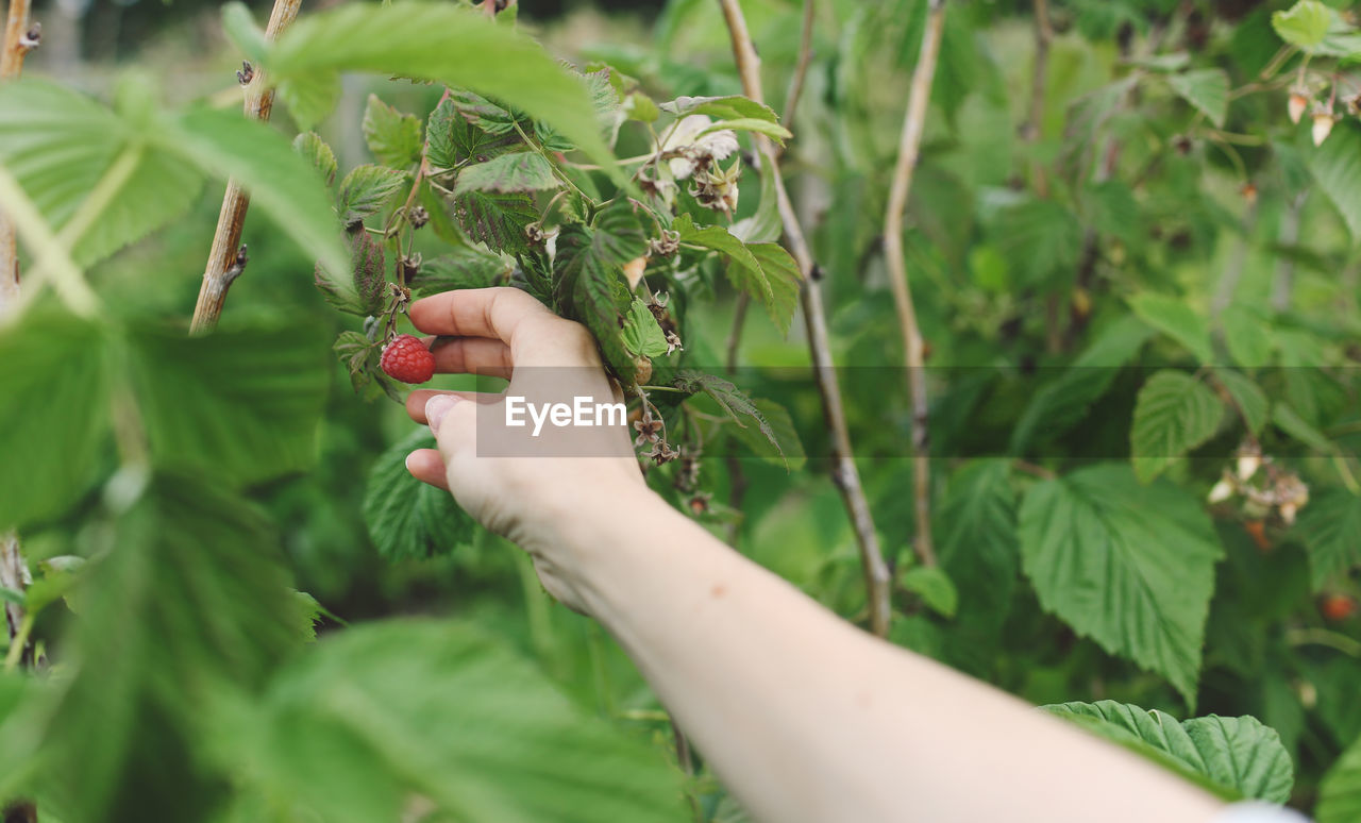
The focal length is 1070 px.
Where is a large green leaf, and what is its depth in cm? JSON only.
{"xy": [447, 736], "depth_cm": 24.7}
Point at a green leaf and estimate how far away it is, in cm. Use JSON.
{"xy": [1195, 746], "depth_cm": 38.2}
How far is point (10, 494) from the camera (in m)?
0.264
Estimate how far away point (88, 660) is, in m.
0.239
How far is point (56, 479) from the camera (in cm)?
26.8
